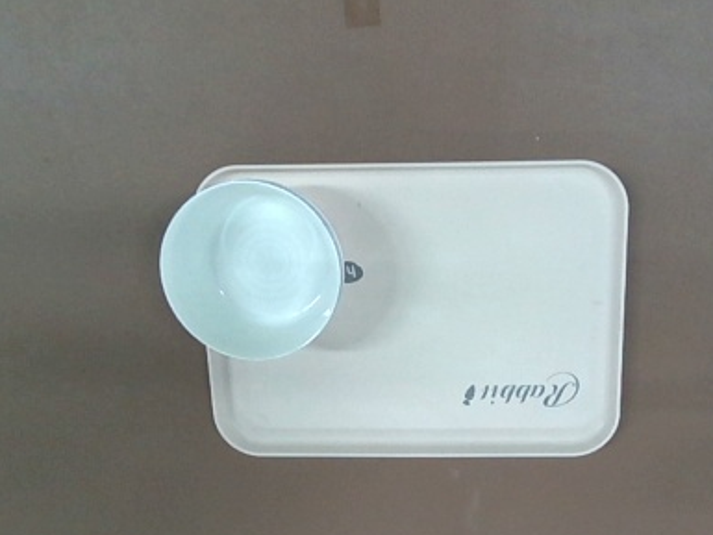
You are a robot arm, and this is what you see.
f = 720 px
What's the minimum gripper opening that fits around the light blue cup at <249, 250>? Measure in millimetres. 118 millimetres.
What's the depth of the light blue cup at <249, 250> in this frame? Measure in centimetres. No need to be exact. 50 centimetres.
